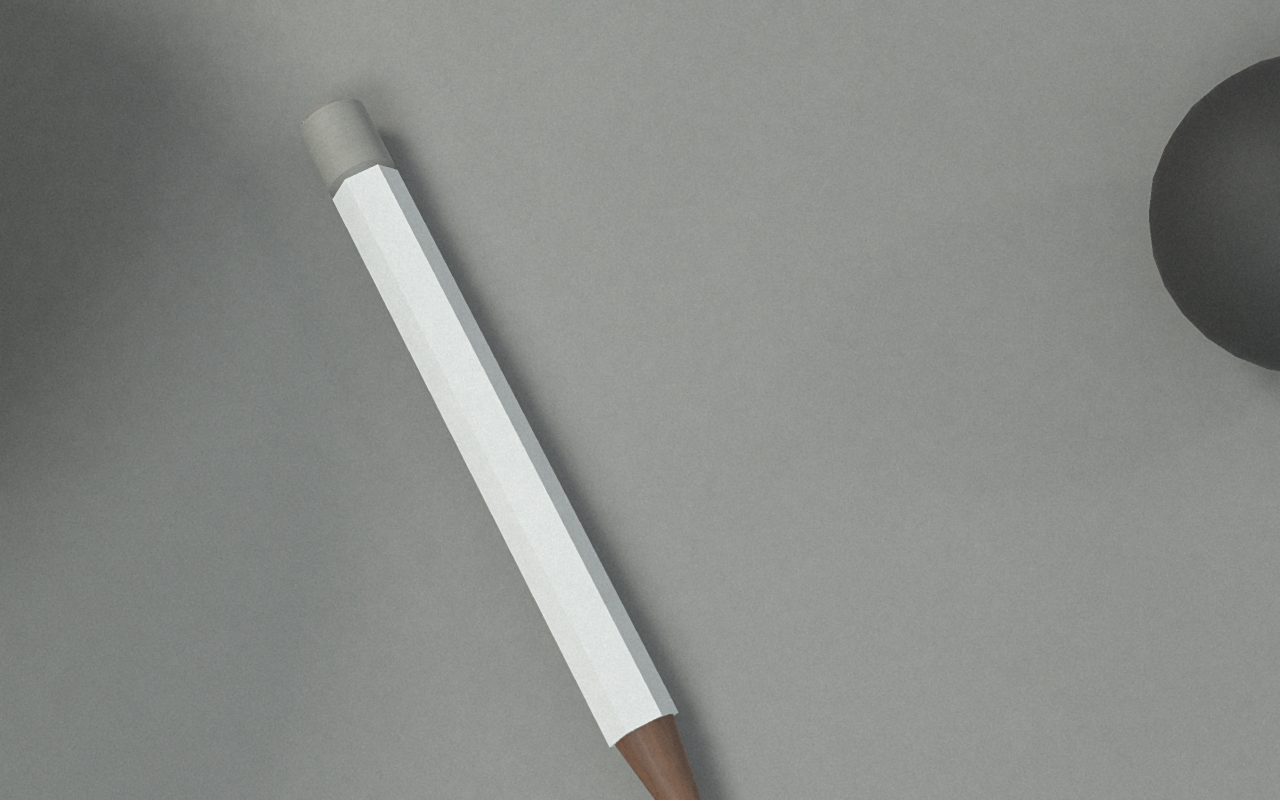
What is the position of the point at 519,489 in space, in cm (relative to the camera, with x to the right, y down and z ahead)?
(-1.6, 1.2, 29.0)

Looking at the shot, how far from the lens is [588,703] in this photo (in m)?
0.286

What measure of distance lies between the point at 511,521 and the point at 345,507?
0.082 ft

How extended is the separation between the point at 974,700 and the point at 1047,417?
0.041 metres

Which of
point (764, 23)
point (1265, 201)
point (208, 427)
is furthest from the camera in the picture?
point (764, 23)

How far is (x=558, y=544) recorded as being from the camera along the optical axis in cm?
28.8

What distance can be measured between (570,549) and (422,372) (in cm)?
3.3

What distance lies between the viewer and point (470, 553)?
0.975ft

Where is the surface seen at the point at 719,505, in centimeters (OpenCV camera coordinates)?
(1.1, 1.4, 30.0)

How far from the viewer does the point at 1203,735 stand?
0.953 ft

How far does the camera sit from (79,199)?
1.027 ft

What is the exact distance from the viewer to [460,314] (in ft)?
0.982

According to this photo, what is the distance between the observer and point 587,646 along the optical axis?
28.4 cm

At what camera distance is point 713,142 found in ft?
1.039

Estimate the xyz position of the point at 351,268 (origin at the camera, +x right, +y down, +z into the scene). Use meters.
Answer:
(-0.041, -0.019, 0.310)

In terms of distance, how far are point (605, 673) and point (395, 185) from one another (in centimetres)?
7.5

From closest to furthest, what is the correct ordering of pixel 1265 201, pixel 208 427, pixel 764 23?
pixel 1265 201, pixel 208 427, pixel 764 23

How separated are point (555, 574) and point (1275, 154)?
0.106 m

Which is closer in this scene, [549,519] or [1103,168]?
[549,519]

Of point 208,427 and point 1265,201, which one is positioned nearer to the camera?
point 1265,201

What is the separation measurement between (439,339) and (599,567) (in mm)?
38

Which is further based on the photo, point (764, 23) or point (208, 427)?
point (764, 23)

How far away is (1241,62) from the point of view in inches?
12.65
